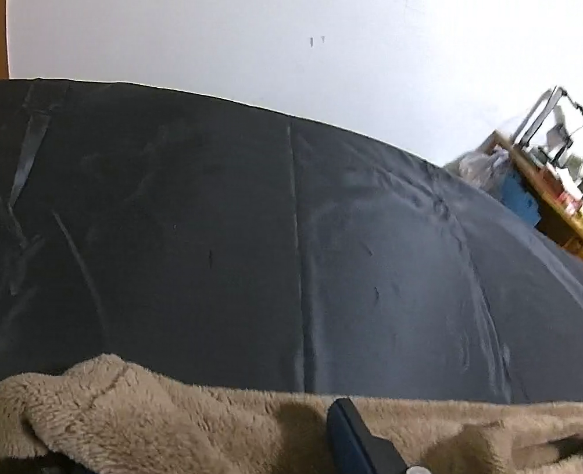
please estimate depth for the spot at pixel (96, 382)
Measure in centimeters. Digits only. 8.5
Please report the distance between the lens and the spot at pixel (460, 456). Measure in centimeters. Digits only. 11.2
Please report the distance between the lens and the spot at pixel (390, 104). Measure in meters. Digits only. 1.502
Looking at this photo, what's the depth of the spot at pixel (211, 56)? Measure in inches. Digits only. 50.9
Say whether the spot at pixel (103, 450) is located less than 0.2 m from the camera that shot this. yes
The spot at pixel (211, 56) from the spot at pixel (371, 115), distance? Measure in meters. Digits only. 0.718
